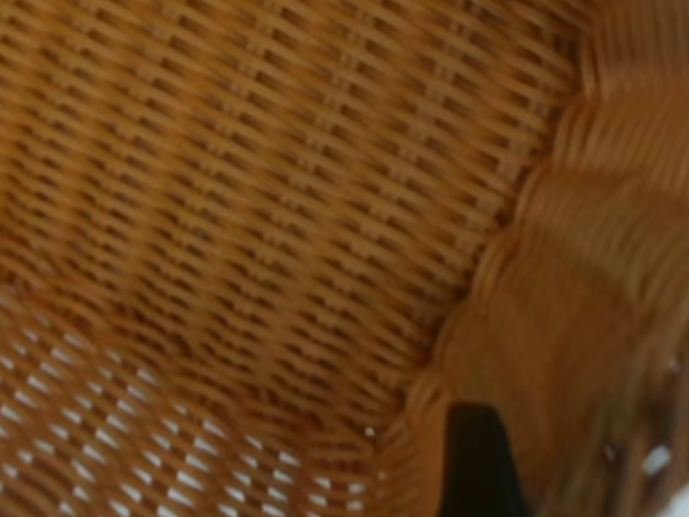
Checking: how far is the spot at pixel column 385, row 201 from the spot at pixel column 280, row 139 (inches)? About 1.3 inches
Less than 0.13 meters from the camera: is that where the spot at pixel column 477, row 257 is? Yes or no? No
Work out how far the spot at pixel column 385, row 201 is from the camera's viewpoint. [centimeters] About 20.5 centimeters
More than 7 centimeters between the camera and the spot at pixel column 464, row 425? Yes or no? Yes
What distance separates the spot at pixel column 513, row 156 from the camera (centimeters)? About 19.5 centimeters
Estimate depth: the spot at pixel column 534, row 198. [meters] About 0.190 meters
